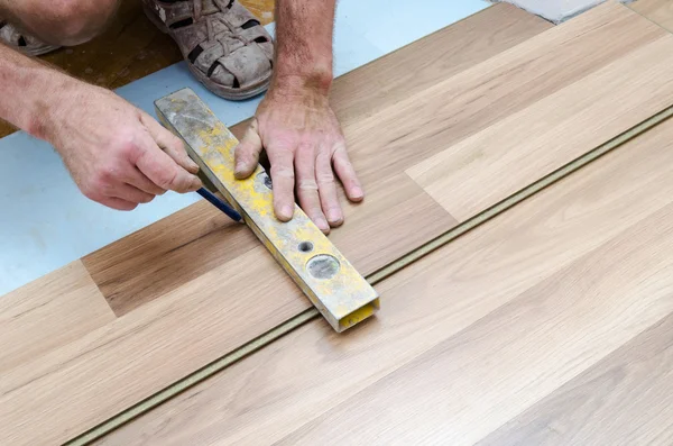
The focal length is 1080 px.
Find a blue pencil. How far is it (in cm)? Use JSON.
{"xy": [219, 203], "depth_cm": 129.9}
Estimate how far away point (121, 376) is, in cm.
120.9
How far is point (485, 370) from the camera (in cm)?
119.9
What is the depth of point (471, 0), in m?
1.709
